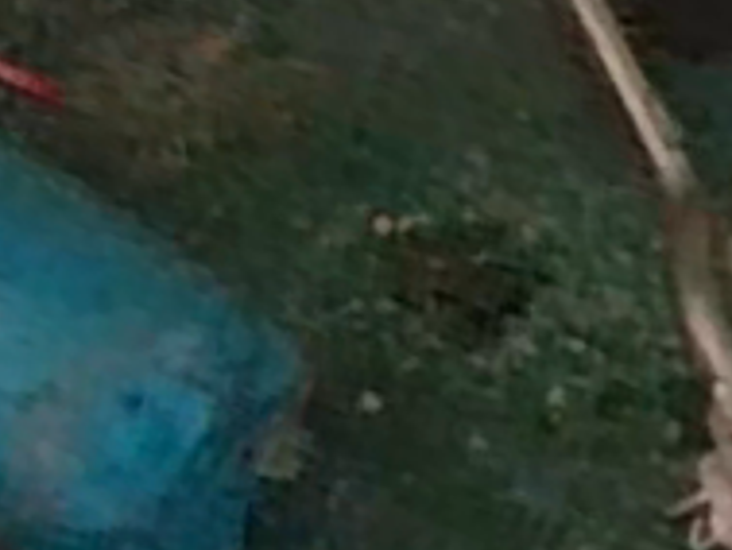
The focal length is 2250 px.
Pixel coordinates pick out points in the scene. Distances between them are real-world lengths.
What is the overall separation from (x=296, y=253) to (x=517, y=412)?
12.2cm

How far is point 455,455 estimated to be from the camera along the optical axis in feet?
3.126

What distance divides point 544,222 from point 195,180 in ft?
0.527

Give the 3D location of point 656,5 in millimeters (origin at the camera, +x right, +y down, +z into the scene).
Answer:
(138, -128, 1059)

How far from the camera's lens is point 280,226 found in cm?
100.9

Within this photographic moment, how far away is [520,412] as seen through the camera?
0.963 metres

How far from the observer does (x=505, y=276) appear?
100.7cm

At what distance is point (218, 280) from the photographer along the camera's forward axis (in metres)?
0.976

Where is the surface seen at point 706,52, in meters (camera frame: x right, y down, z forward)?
(0.162, -0.106, 1.059)

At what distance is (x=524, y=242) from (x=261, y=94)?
17.0 centimetres

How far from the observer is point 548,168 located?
106.2 cm

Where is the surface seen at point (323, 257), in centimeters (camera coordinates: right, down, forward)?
(-1.9, -0.8, 99.7)

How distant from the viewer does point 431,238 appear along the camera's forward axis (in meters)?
1.019

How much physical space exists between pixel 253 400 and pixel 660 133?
22.3cm

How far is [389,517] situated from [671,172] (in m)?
0.203

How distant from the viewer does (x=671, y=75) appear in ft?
3.420

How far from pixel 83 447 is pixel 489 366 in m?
0.186

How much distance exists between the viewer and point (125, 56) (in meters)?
1.118
